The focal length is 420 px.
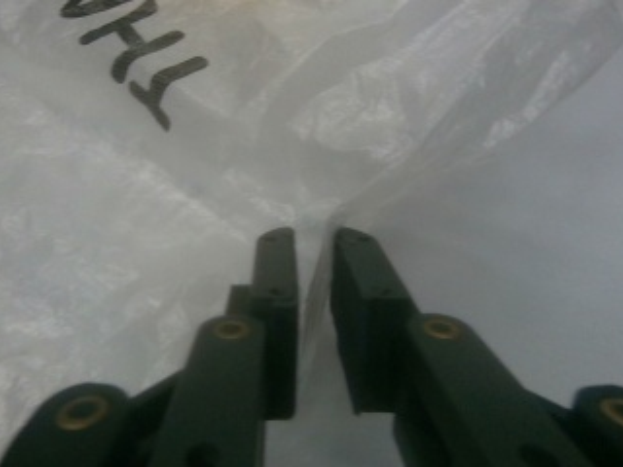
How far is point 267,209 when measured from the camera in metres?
0.145

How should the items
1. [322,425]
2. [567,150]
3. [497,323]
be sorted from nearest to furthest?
1. [322,425]
2. [497,323]
3. [567,150]

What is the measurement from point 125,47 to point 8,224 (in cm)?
8.7

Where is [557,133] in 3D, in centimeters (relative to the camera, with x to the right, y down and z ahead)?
(8.6, -3.5, 15.6)

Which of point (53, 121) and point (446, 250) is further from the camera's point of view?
point (53, 121)

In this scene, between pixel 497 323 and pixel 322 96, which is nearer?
pixel 497 323

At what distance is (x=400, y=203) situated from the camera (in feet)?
0.477

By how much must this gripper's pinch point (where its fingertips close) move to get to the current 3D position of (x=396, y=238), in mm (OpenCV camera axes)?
(27, -7, 23)

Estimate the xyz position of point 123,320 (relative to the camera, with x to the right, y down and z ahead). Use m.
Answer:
(-0.058, 0.027, 0.125)

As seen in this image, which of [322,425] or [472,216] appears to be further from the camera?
[472,216]

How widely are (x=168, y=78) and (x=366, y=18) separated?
85mm

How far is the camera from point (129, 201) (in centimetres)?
15.1

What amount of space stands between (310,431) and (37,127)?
0.515ft

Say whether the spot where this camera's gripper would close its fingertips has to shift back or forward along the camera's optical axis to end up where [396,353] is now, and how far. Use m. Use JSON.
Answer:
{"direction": "back", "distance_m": 0.036}

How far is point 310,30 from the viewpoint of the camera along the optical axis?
0.173 meters

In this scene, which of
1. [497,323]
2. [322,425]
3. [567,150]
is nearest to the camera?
[322,425]

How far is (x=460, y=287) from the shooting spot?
13.7cm

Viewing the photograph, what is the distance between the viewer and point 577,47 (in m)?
0.165

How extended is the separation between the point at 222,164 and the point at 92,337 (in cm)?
7.4

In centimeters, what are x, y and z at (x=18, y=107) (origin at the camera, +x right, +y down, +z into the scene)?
(-12.3, -5.3, 16.7)

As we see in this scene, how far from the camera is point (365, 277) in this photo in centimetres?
8.3

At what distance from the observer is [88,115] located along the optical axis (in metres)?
0.165

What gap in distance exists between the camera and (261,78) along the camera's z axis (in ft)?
0.544

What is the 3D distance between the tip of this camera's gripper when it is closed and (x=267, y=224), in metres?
0.034

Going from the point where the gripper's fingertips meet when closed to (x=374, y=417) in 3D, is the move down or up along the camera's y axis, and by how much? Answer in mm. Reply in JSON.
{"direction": "down", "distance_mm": 40}

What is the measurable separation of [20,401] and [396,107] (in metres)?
0.153

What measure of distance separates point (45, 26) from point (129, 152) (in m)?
0.079
